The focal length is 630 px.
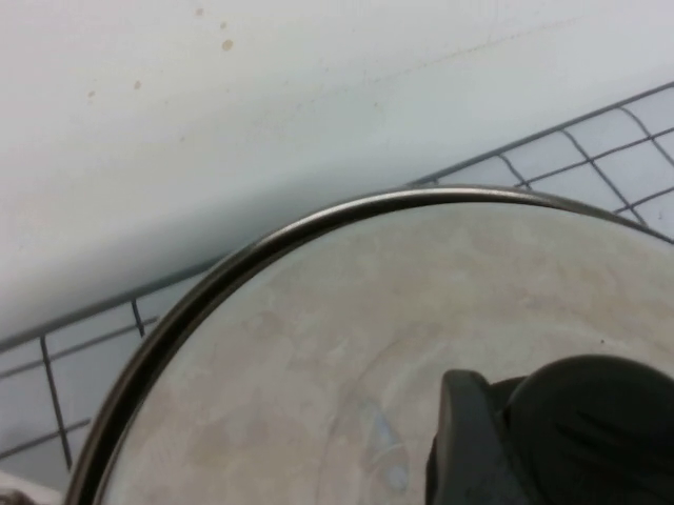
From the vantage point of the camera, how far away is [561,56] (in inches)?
16.07

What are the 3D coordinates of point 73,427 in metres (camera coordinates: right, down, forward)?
(-0.127, 0.081, 0.313)

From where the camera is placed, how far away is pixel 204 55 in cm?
29.7

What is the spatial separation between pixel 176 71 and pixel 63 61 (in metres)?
0.049

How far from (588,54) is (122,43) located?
29.7 centimetres

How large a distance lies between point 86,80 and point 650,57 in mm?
378

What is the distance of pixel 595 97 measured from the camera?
1.497 ft

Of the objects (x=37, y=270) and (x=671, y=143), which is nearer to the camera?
(x=37, y=270)

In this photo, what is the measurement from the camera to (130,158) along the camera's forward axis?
12.60 inches

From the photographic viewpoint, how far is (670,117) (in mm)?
462

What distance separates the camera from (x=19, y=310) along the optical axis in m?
0.357

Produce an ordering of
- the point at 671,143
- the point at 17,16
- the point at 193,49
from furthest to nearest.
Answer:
the point at 671,143, the point at 193,49, the point at 17,16

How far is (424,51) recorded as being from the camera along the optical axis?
352 millimetres

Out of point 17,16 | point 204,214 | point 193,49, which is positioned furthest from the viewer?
point 204,214

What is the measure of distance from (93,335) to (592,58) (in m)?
0.357

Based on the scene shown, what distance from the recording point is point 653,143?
0.450 metres

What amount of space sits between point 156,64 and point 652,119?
35.3 cm

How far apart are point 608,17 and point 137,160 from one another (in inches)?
11.73

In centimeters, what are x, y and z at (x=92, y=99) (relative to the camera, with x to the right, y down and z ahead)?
(-10.8, -7.3, 28.8)

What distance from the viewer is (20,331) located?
35.0 centimetres

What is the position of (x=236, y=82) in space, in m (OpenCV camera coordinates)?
(-0.048, -0.088, 0.315)

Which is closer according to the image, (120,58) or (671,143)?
(120,58)
